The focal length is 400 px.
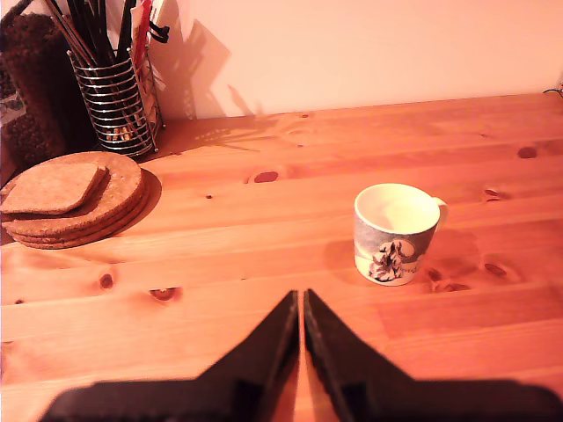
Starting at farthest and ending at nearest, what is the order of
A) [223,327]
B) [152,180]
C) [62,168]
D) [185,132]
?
[185,132], [152,180], [62,168], [223,327]

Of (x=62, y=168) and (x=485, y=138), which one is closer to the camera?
(x=62, y=168)

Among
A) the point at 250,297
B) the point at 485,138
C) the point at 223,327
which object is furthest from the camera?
the point at 485,138

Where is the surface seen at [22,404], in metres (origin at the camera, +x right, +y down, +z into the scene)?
(-0.210, 0.153, 0.318)

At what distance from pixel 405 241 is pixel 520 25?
1.862 ft

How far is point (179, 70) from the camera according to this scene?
0.67 m

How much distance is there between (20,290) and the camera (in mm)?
411

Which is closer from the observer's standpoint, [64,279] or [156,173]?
[64,279]

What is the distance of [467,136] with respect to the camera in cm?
63.5

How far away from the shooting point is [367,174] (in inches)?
22.12

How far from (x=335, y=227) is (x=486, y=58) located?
1.592 feet

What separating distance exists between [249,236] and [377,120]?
14.05 inches

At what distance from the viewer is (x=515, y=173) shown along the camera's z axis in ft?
1.81

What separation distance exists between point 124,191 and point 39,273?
127 mm

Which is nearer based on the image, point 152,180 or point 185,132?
point 152,180

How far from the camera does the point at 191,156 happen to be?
24.22 inches

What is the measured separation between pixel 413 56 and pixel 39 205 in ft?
2.04

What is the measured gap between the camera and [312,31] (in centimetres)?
65.7

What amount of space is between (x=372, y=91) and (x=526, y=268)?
43.4 cm

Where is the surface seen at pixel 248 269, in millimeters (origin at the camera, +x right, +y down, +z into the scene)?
(-38, 60, 426)

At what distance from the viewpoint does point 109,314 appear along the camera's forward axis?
386mm

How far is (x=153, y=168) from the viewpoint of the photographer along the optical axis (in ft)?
1.94

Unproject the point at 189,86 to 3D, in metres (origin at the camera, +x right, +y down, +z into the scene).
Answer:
(-0.163, -0.221, 0.687)
